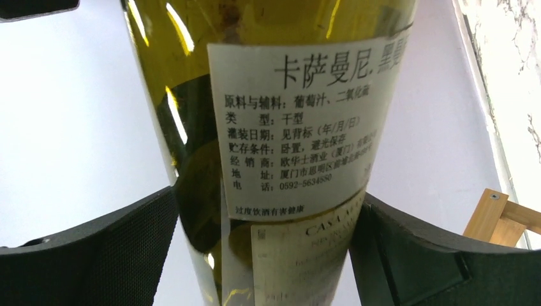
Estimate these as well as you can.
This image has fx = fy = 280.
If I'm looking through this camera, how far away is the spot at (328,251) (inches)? 3.9 in
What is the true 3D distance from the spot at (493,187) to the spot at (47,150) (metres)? 0.927 m
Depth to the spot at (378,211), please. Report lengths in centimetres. 10.3 cm
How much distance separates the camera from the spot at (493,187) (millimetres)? 514 mm
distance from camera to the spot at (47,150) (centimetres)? 61.1 cm
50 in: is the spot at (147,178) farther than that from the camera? no
